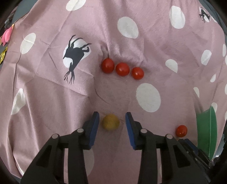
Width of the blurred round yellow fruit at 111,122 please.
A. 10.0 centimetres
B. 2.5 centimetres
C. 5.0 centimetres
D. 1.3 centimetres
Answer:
B
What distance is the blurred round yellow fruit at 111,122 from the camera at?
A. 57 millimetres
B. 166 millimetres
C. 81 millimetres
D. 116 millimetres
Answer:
D
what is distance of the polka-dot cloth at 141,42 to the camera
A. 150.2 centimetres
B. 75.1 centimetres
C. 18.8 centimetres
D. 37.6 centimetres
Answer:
C
